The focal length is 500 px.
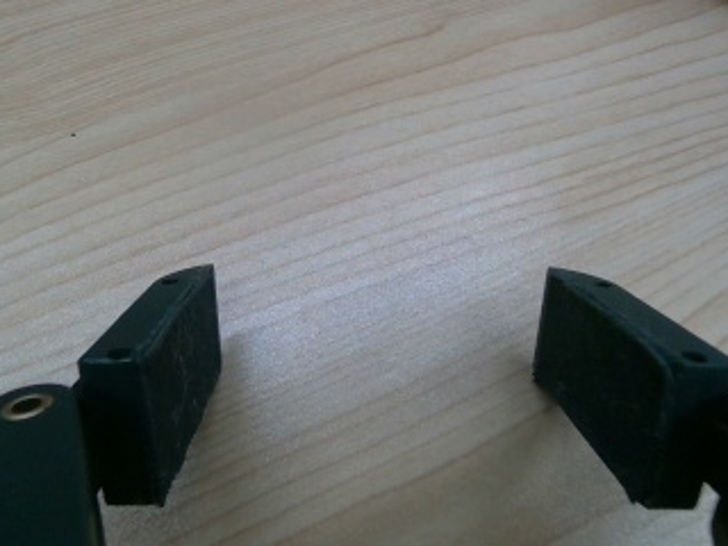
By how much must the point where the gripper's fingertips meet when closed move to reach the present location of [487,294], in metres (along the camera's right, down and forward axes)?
(0.027, -0.003, 0.003)

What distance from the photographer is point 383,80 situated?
0.151 m

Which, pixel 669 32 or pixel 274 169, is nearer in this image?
pixel 274 169

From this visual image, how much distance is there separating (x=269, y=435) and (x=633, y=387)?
0.211 ft

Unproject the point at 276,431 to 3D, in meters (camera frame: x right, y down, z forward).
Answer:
(-0.018, 0.032, 0.098)

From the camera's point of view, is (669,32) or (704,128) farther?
(669,32)

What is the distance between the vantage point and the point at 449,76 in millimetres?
154

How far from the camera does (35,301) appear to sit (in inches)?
4.25

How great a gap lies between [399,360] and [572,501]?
1.64 inches

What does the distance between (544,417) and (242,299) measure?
0.227ft

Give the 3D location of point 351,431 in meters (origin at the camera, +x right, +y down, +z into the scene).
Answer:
(-0.003, 0.032, 0.099)

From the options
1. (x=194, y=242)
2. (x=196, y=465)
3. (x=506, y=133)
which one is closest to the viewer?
(x=196, y=465)

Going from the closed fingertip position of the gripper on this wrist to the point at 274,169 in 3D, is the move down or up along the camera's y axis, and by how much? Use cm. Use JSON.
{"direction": "up", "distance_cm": 3.5}

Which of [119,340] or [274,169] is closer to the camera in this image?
[119,340]

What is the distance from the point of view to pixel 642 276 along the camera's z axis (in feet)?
0.398

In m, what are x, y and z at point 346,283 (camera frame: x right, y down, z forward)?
(-0.004, 0.002, 0.116)

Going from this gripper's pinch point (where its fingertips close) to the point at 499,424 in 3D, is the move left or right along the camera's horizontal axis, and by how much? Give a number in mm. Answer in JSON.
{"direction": "right", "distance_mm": 25}

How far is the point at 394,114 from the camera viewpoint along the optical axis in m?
0.144

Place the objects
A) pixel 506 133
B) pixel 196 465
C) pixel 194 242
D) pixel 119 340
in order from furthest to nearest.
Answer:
pixel 506 133 > pixel 194 242 > pixel 196 465 > pixel 119 340

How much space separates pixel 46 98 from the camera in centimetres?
14.0

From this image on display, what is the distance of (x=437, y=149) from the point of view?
138 millimetres

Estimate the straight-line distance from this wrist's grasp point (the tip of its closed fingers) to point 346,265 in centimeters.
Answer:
1.2

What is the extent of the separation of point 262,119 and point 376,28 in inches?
2.16

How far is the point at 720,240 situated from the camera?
12.8 centimetres

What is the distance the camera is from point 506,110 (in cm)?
14.7

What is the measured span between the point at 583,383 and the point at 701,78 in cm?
13.0

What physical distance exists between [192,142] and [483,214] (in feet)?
0.267
